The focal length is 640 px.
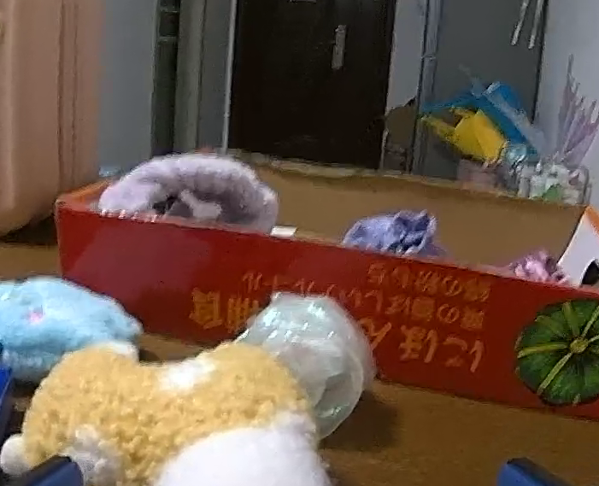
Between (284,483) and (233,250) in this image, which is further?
(233,250)

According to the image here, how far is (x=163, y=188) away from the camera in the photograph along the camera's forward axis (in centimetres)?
34.4

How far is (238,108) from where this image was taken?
15.886 feet

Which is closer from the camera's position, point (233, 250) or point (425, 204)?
point (233, 250)

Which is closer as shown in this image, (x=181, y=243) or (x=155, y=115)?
(x=181, y=243)

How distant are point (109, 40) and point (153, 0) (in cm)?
56.9

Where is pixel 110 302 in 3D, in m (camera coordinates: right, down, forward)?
(-0.106, 0.032, 0.347)

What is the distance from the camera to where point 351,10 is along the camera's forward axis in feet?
14.802

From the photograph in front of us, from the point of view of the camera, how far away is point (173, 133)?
4.017 m

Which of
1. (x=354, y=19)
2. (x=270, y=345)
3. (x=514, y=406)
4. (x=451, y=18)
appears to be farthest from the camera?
(x=354, y=19)

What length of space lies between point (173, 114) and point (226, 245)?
381.0cm

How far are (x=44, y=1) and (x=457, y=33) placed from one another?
2649 millimetres

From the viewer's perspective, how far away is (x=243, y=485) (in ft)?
0.524

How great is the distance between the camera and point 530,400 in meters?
0.301

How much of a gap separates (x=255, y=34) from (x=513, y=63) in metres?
2.394

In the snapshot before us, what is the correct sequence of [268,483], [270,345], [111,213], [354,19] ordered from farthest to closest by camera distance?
1. [354,19]
2. [111,213]
3. [270,345]
4. [268,483]

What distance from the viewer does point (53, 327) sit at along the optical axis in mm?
275

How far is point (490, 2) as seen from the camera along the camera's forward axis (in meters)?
2.733

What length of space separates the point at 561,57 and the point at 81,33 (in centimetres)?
233.8

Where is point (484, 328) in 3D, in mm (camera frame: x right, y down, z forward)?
(89, 40, 297)

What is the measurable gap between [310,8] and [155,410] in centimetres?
472.6

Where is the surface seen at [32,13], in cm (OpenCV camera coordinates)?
(-20.2, -18.1, 43.8)

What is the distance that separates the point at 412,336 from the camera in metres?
0.308
